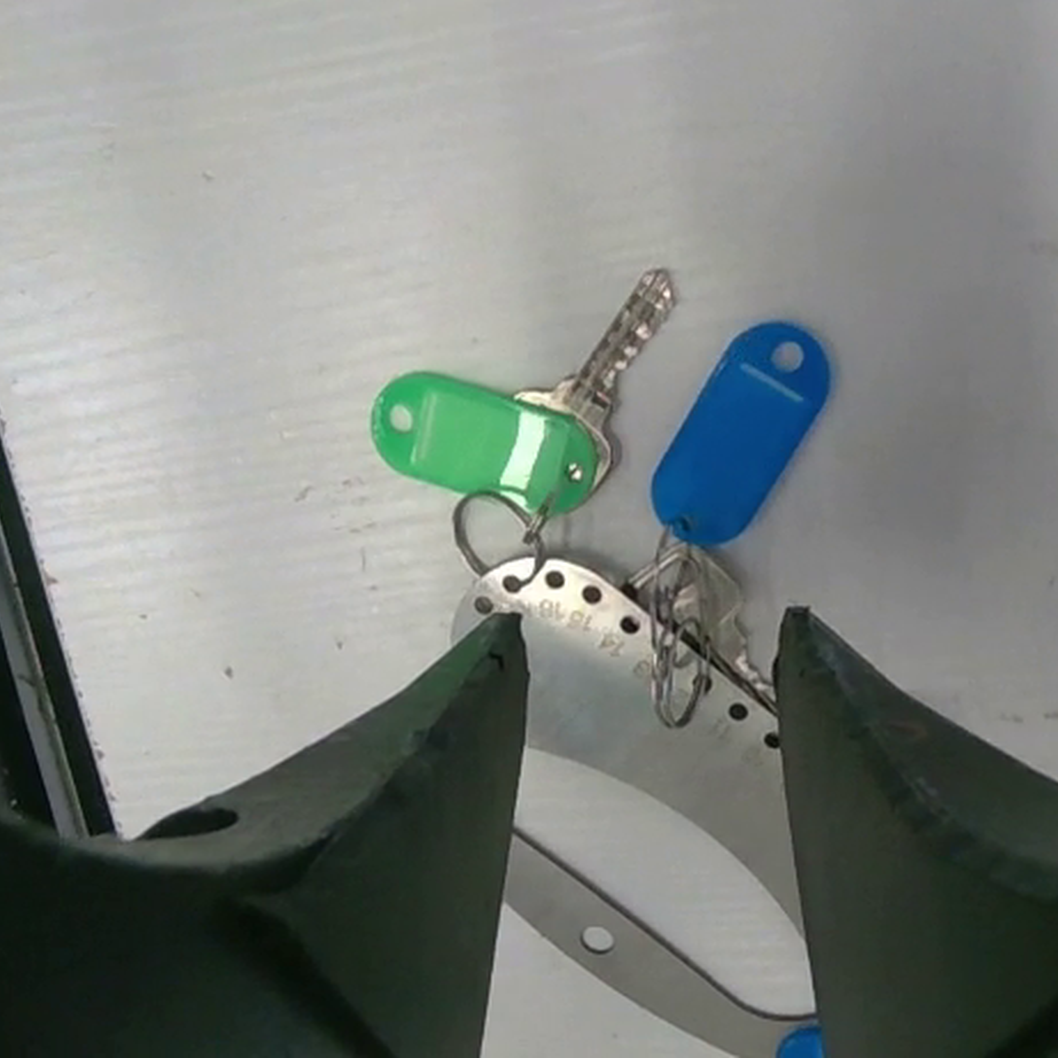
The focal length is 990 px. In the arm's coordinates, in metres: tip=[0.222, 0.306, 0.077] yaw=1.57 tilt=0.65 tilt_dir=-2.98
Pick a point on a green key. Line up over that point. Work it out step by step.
Green key: pixel (471, 439)
Where the gripper would land: (687, 536)
Offset right in the picture ≈ -0.045 m
Offset up in the picture ≈ 0.019 m
Picture right, in the arm's axes = (cos(yaw), sin(yaw)) = (cos(1.57), sin(1.57)) = (0.001, 1.000)
Picture up, in the arm's axes = (-sin(yaw), cos(yaw)) = (-1.000, 0.001)
Move = offset right · picture right + offset up · picture up = -0.045 · (0.001, 1.000) + 0.019 · (-1.000, 0.001) = (-0.019, -0.045) m
Target = tip + move = (0.222, 0.306) + (-0.019, -0.045) = (0.203, 0.261) m
Distance to move = √((-0.019)² + (-0.045)²) = 0.049 m
Lined up before the move (within 0.02 m)? 0.049 ≥ 0.02, so no
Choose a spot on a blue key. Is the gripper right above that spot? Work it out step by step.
Blue key: pixel (767, 386)
Where the gripper would land: (687, 536)
Offset right in the picture ≈ 0.016 m
Offset up in the picture ≈ 0.031 m
Picture right, in the arm's axes = (cos(yaw), sin(yaw)) = (cos(1.57), sin(1.57)) = (0.001, 1.000)
Picture up, in the arm's axes = (-sin(yaw), cos(yaw)) = (-1.000, 0.001)
Move = offset right · picture right + offset up · picture up = 0.016 · (0.001, 1.000) + 0.031 · (-1.000, 0.001) = (-0.031, 0.016) m
Target = tip + move = (0.222, 0.306) + (-0.031, 0.016) = (0.191, 0.322) m
Distance to move = √((-0.031)² + 0.016²) = 0.035 m
Lined up (within 0.02 m)? 0.035 ≥ 0.02, so no
